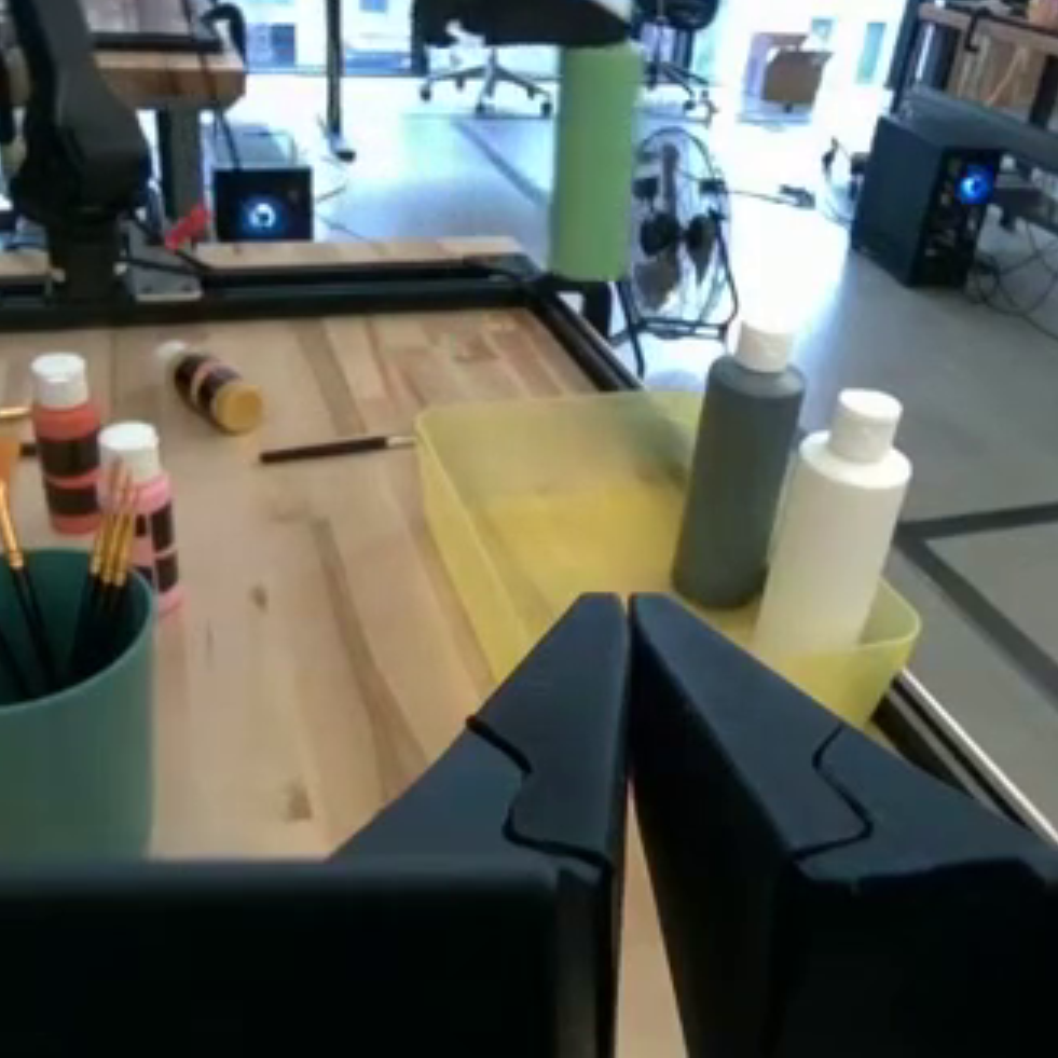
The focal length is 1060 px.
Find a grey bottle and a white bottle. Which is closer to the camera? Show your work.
Grey bottle: at (758, 383), depth ≈ 51.8 cm
White bottle: at (852, 477), depth ≈ 45.0 cm
Comparison: 45.0 < 51.8
Closer: white bottle
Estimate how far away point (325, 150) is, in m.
4.11
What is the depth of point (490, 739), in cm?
7.3
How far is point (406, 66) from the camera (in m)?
4.94
